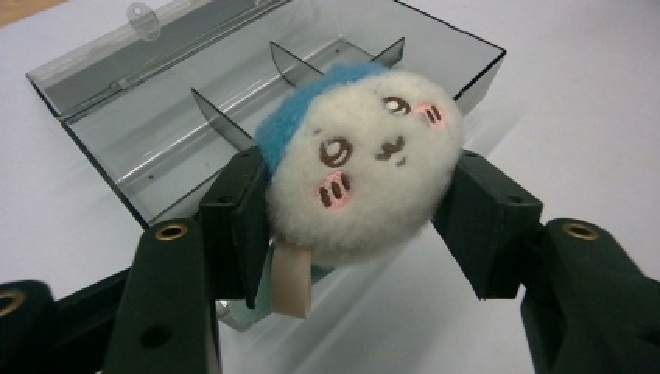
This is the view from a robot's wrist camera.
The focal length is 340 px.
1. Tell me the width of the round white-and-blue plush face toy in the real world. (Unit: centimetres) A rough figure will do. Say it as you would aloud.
five centimetres
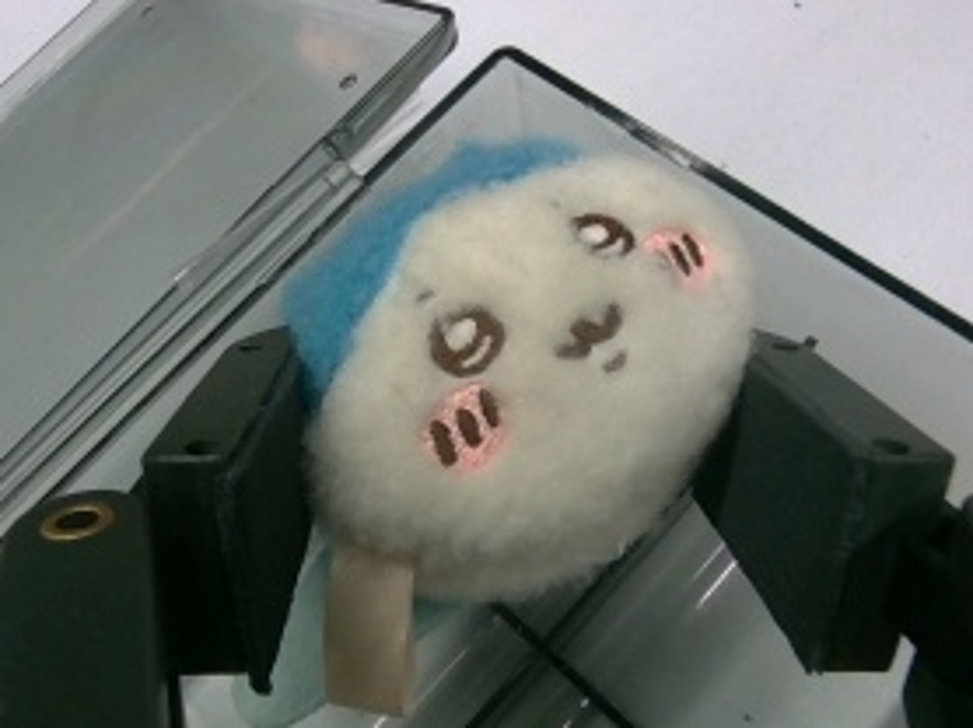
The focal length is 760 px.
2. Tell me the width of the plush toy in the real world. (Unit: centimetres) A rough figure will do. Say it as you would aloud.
five centimetres
